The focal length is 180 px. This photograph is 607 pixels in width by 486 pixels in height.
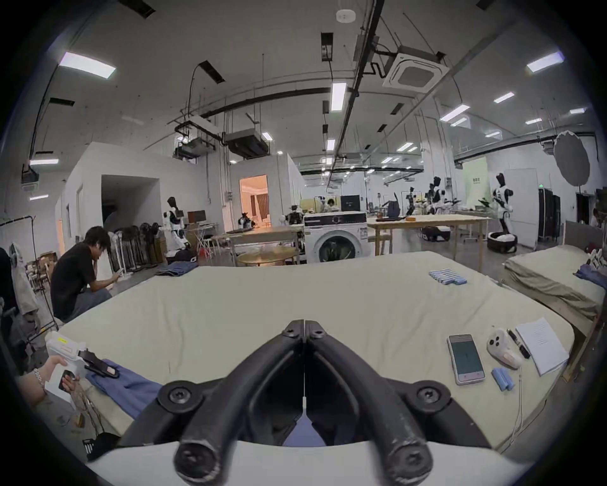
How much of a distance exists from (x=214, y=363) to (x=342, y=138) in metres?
7.706

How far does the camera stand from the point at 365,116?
22.553 ft

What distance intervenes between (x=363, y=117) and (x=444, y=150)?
4.165m

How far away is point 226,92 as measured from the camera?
4.278 meters

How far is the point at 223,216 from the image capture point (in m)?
6.042

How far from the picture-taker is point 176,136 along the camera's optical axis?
4.887m

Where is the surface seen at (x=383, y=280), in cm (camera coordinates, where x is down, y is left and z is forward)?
(17.4, -36.9, 76.8)

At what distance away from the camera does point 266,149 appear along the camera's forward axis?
20.120ft

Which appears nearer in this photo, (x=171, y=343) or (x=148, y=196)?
(x=171, y=343)

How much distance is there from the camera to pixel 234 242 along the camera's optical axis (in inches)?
72.57

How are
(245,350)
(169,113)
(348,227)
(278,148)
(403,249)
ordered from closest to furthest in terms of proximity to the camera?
(245,350), (348,227), (403,249), (169,113), (278,148)

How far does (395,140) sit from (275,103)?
6076mm

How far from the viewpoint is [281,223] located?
3150 millimetres

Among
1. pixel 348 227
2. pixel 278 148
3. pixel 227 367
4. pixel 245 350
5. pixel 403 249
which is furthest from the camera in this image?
pixel 278 148

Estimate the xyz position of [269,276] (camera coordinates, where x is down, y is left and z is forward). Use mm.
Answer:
(189, 189, 989)

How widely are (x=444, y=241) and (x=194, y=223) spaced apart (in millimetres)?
6946

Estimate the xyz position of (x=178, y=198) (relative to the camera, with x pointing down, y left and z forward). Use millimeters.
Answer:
(-1389, 3888, 4633)

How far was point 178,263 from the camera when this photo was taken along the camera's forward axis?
1.220 metres

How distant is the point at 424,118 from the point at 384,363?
25.955ft

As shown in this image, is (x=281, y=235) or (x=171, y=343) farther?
(x=281, y=235)

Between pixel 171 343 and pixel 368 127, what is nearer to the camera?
pixel 171 343

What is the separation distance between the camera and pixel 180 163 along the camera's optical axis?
459.2 cm

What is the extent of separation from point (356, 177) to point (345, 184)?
0.646 metres
